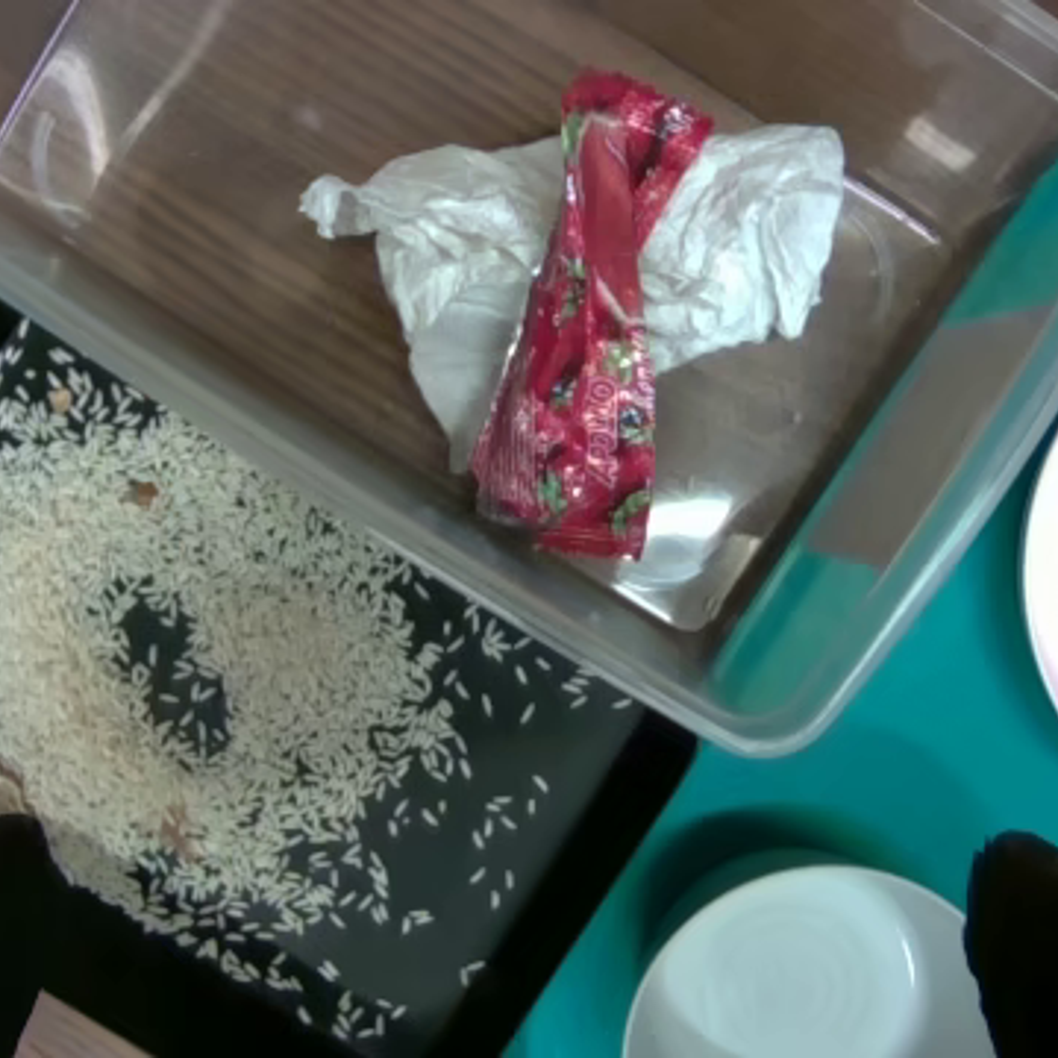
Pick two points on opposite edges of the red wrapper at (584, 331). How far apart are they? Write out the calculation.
Actual size ~ 13.3 cm
Edges: (550, 546), (625, 76)
Size in pixels = sqrt((625 - 550)**2 + (546 - 76)**2) = 476 px
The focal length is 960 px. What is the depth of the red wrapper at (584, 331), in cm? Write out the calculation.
Depth = focal length * actual size / size in pixels = 960 * 13.3 / 476 = 26.8 cm
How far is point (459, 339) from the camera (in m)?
0.277
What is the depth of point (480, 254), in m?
0.266
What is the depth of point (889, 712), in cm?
32.2
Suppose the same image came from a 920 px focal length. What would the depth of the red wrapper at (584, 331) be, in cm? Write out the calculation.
Depth = focal length * actual size / size in pixels = 920 * 13.3 / 476 = 25.7 cm
